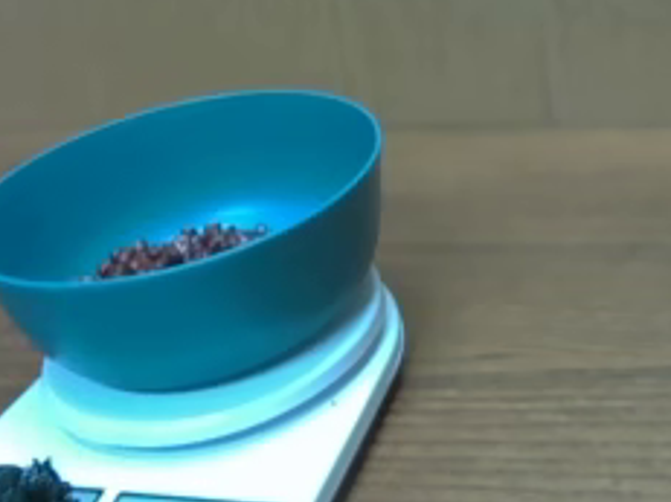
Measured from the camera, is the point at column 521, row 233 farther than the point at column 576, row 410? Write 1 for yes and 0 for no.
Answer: 1
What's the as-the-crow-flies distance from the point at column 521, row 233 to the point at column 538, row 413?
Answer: 15.3 centimetres.
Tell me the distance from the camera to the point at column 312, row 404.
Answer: 38.3 centimetres.
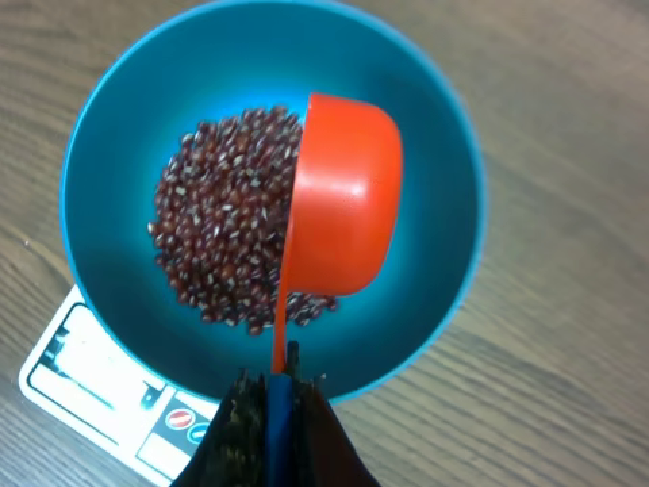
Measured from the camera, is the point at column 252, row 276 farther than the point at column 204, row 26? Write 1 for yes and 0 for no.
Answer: 1
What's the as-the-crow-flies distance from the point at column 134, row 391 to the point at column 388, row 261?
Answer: 15.4 centimetres.
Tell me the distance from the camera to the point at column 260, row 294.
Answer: 22.0 centimetres.
